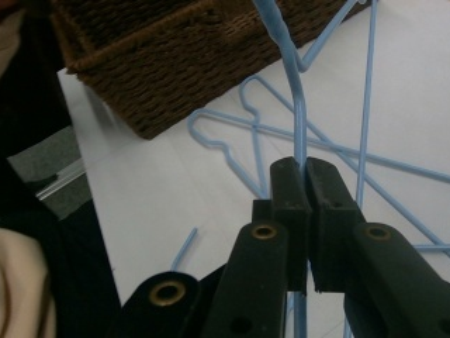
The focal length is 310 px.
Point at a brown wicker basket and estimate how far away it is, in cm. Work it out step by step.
Location: (159, 52)
Edge pixels: (68, 69), (259, 69)
Size in the image = 259 - 68 = 191 px
True size: about 20.6 cm
Distance = focal length * true size / size in the image = 310 * 20.6 / 191 = 33.4 cm
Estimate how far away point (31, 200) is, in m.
0.532
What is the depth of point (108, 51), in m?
0.280
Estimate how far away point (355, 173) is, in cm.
28.7
